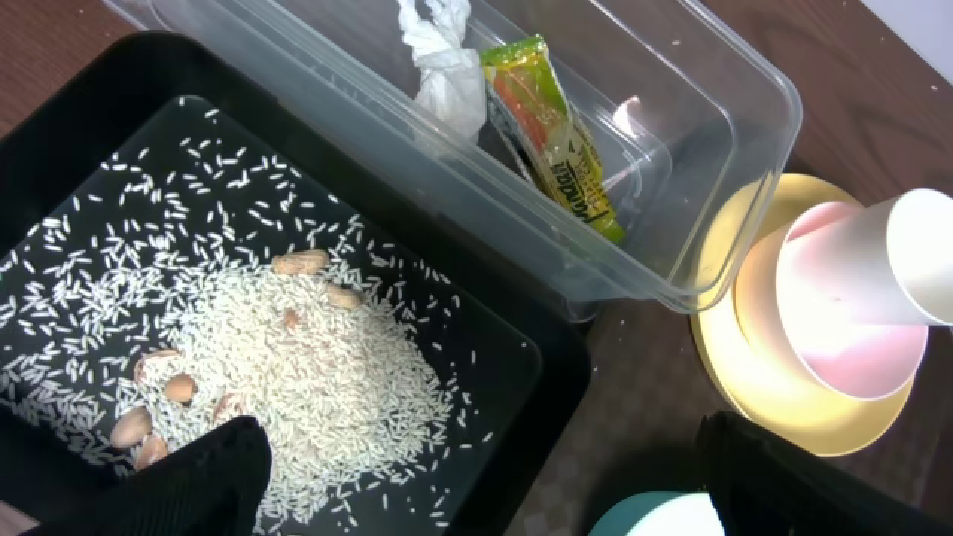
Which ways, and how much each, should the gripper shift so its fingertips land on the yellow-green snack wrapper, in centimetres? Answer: 3.4 cm to the right, 2.5 cm up, 21.6 cm forward.
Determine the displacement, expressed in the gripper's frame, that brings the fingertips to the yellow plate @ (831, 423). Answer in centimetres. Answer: 23.1 cm to the right, 15.7 cm down, 16.8 cm forward.
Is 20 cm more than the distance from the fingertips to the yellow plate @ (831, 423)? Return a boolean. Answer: False
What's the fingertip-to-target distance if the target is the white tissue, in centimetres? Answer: 20.3 cm.
